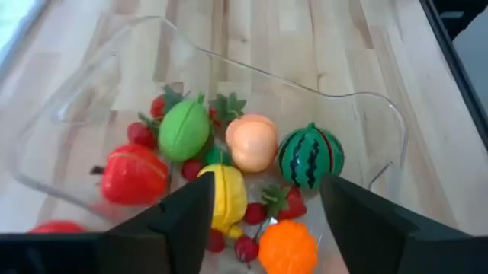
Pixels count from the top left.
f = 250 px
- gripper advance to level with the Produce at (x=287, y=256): 6 cm.
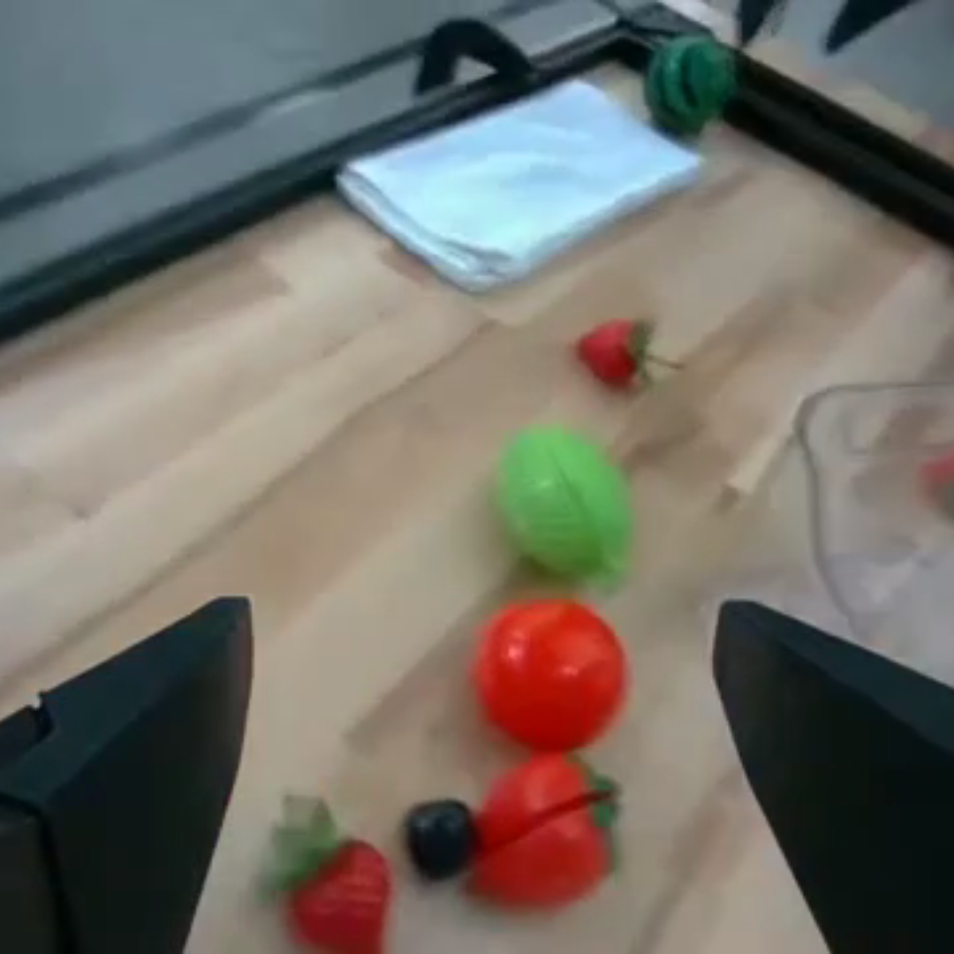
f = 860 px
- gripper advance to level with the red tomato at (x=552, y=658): 15 cm.
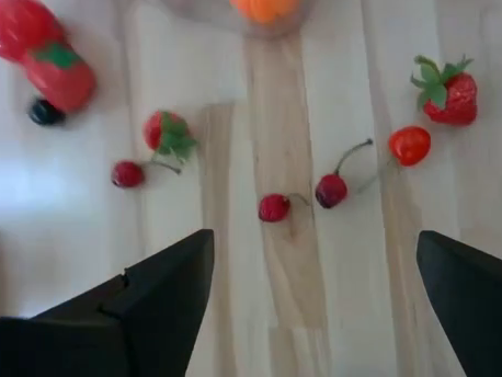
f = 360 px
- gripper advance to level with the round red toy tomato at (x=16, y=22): 20 cm.
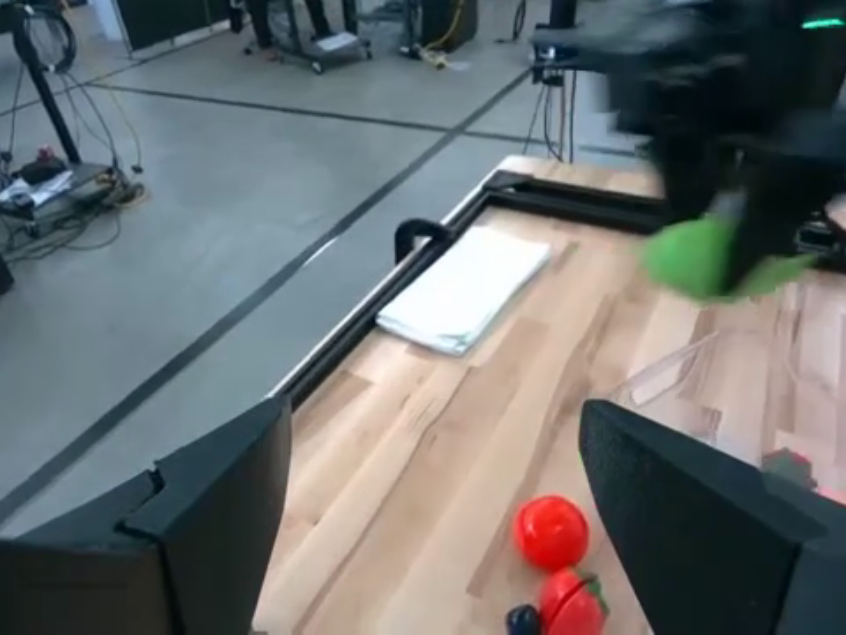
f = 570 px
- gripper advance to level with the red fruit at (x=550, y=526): 22 cm.
